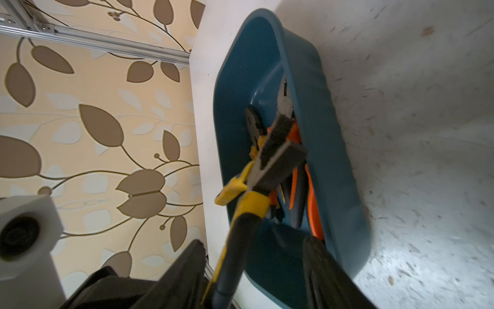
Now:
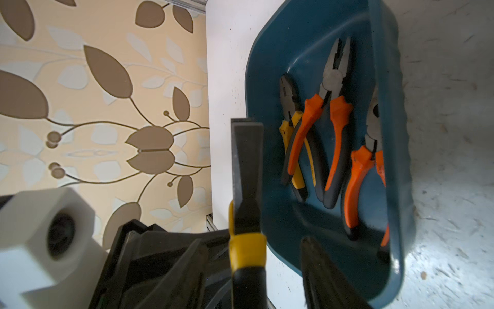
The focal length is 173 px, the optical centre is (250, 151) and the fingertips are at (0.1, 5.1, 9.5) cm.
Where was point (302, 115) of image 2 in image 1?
[264, 138]
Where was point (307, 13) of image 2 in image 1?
[252, 55]
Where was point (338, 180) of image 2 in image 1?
[302, 195]
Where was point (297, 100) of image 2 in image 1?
[260, 126]
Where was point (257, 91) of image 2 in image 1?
[226, 123]
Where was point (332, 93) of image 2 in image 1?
[286, 116]
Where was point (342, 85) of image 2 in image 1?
[293, 109]
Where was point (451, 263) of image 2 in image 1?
[408, 260]
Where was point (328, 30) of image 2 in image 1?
[275, 65]
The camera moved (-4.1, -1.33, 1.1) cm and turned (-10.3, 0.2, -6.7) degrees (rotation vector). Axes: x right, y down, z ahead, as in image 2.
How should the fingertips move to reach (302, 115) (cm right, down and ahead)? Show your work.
Match in image 1: (264, 138)
Lens distortion: small
With the camera's turn undone = (264, 138) rotated by (10.3, -0.2, 6.7) degrees = (267, 108)
Shift in x = 267 - 302 = -35 px
Pixels from centre = 267 - 250 = 17 px
Depth = (focal length · move right - pixels from centre · move ahead) / shift = (173 · (-4.1) - 17 · 1.1) / (-35) = (-709.3 - 18.7) / (-35) = -728 / (-35) = 20.8 cm
Right of the camera ≈ 6.3 cm
Down from the camera ≈ -4.0 cm
From the fingertips = (right, down, depth) - fingertips = (6.3, -4.0, 20.8) - (0.1, 5.1, 9.5) = (6.2, -9.1, 11.3) cm
Between the fingers? no
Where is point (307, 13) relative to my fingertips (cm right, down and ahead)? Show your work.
Match in image 1: (252, 55)
Lens distortion: small
With the camera's turn undone = (252, 55) rotated by (10.3, -0.2, 6.7) degrees = (266, 10)
Shift in x = 266 - 307 = -41 px
Pixels from centre = 266 - 250 = 16 px
Depth = (focal length · move right - pixels from centre · move ahead) / shift = (173 · (-4.1) - 16 · 1.1) / (-41) = (-709.3 - 17.6) / (-41) = -726.9 / (-41) = 17.7 cm
Right of the camera ≈ 5.9 cm
Down from the camera ≈ -13.2 cm
From the fingertips = (right, down, depth) - fingertips = (5.9, -13.2, 17.7) - (0.1, 5.1, 9.5) = (5.8, -18.3, 8.2) cm
Between the fingers? no
